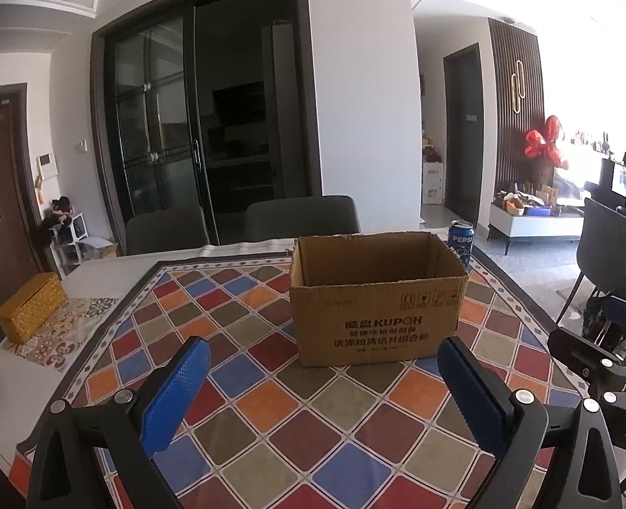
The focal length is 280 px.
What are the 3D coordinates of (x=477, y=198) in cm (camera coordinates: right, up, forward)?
(183.9, 64.1, 266.3)

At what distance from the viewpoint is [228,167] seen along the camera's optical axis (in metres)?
3.312

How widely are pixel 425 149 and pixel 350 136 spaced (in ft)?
8.535

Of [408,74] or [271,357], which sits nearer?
[271,357]

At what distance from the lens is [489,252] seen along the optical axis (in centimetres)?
214.1

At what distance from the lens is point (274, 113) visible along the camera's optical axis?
1.565 metres

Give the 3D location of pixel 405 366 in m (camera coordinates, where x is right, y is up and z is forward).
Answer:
(0.136, -0.165, 0.369)

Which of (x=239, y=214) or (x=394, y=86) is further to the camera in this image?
(x=239, y=214)

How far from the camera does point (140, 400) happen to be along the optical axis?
66 millimetres

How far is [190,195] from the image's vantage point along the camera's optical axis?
66.18 inches

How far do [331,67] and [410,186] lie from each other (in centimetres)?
81.7

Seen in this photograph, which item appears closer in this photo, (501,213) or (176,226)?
(176,226)

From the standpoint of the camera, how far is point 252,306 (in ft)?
1.797

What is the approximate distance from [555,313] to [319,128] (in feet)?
6.306

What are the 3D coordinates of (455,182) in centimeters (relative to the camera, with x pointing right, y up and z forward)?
(184.0, 95.2, 317.2)

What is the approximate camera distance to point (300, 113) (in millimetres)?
1438

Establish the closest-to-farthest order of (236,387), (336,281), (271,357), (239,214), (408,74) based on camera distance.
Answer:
(236,387) → (271,357) → (336,281) → (408,74) → (239,214)

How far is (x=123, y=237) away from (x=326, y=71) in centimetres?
176.9

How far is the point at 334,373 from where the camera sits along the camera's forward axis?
0.374 metres

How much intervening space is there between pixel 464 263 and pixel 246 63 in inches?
93.59

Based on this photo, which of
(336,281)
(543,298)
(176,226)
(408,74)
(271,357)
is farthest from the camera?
(543,298)

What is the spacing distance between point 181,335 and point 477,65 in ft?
10.829

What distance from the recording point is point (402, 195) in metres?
1.549
